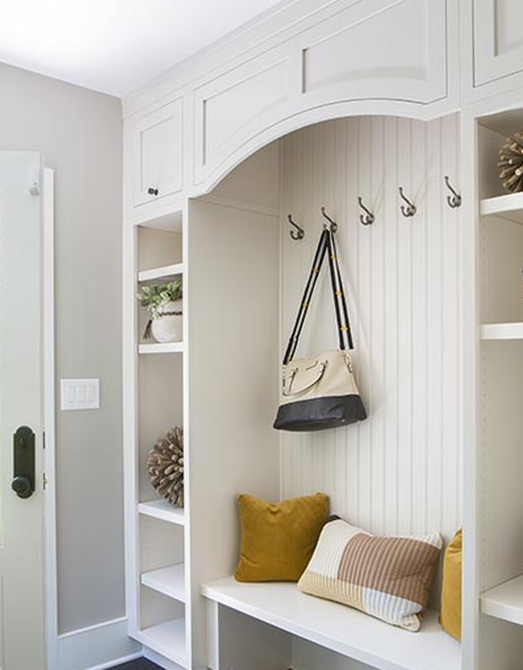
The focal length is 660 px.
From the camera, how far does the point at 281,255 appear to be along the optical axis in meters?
2.92

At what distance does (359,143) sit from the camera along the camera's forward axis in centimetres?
263

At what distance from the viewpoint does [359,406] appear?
93.9 inches

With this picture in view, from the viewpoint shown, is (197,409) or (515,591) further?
(197,409)

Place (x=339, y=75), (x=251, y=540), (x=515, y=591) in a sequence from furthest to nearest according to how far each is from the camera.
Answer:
1. (x=251, y=540)
2. (x=339, y=75)
3. (x=515, y=591)

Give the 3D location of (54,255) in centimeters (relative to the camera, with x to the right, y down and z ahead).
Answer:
(-86, -32, 286)

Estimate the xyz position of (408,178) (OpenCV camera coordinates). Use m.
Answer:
(0.53, -0.56, 2.43)

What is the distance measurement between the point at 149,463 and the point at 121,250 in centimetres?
96

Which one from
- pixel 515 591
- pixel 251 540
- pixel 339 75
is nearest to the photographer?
pixel 515 591

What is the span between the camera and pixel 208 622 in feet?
8.35

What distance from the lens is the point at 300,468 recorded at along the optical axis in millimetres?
2793

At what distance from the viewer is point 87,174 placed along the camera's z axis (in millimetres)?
2980

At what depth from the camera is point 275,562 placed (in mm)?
2538

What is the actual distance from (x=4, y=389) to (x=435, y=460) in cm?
151

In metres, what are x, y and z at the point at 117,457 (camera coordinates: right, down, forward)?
(-0.64, 0.55, 2.97)

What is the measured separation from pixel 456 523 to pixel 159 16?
80.1 inches

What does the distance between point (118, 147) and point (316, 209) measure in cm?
96

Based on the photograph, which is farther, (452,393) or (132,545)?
(132,545)

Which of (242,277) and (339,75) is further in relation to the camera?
(242,277)

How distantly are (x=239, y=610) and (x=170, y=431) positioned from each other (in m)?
0.86

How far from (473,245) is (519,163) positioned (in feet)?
0.71

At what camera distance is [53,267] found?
2856 millimetres

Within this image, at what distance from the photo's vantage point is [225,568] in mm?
2633
